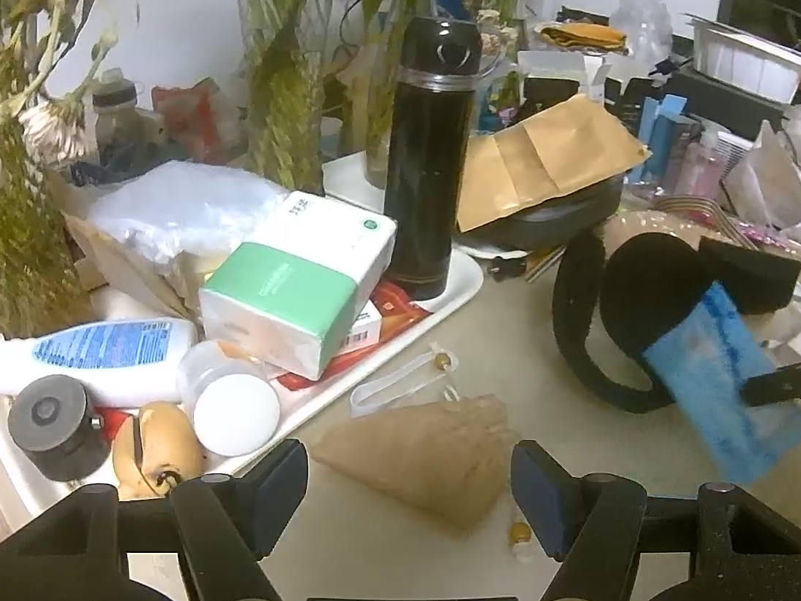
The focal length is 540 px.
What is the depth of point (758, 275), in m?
0.486
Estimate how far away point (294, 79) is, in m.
0.434
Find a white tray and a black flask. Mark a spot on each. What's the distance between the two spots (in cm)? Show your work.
White tray: pixel (466, 279), depth ≈ 50.4 cm
Black flask: pixel (431, 163), depth ≈ 42.1 cm
Difference in the image plane ≈ 9.4 cm
Depth difference = 50.4 - 42.1 = 8.3 cm
Distance = √(difference in the image plane² + depth difference²) = √(9.4² + 8.3²) = 12.5 cm
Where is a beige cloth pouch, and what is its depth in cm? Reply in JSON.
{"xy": [423, 462], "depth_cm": 32.5}
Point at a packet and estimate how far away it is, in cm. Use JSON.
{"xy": [725, 381], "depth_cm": 31.4}
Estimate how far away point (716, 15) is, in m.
1.082
